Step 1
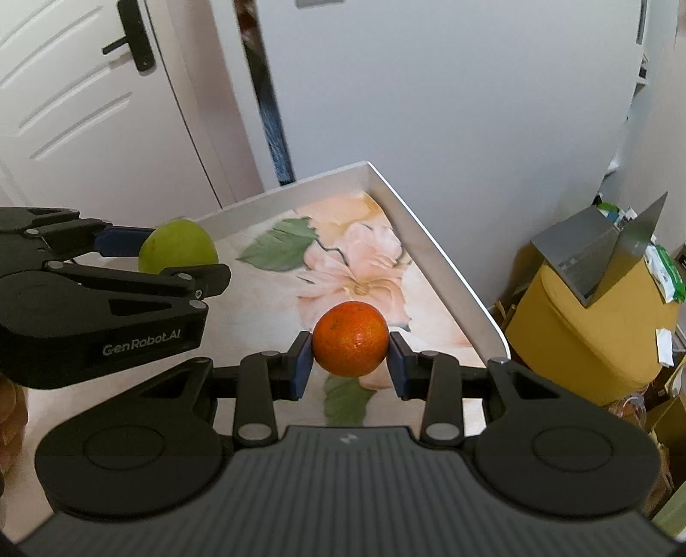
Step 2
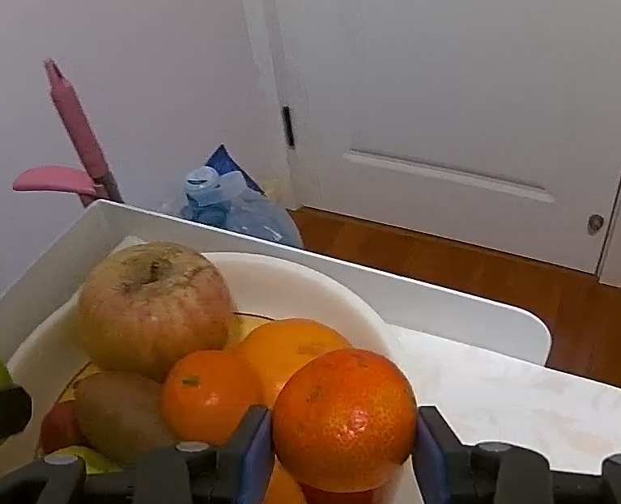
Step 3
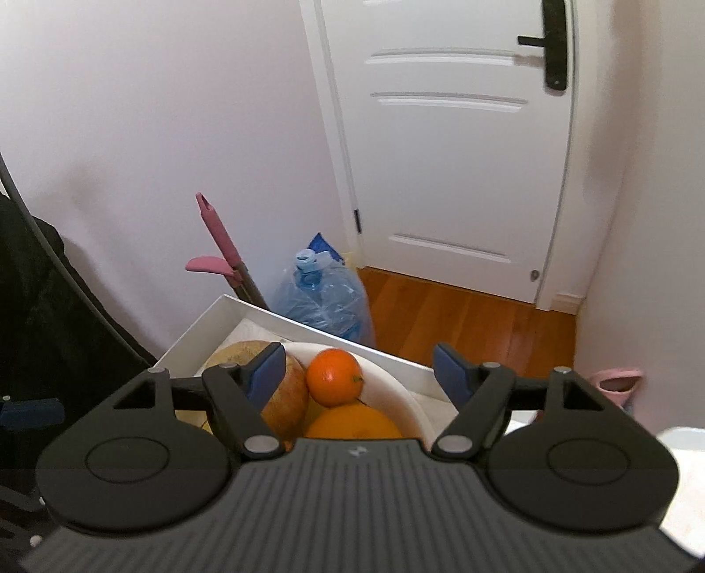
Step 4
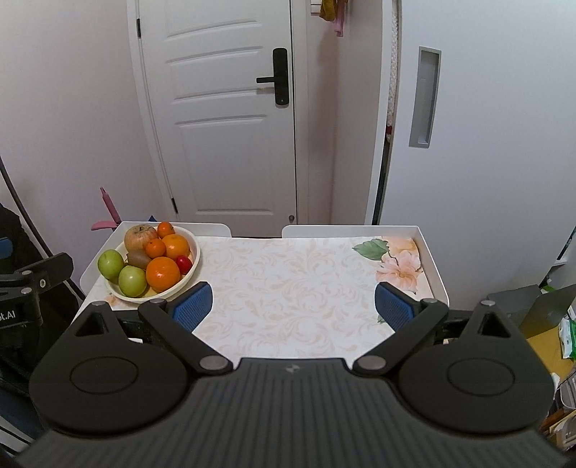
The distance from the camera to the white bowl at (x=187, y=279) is 42 centimetres.
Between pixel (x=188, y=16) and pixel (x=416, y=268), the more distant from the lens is pixel (x=188, y=16).
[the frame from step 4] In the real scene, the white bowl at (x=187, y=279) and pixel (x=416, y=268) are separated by 41 centimetres, point to point.
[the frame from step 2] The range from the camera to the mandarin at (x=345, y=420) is 12 centimetres.
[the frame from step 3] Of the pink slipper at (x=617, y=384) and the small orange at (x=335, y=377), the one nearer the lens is the small orange.
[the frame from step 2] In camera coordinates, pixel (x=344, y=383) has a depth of 13 centimetres.
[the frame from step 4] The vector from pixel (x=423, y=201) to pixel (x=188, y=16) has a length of 126 centimetres.
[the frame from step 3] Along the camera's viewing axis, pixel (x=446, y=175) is 103 centimetres out.
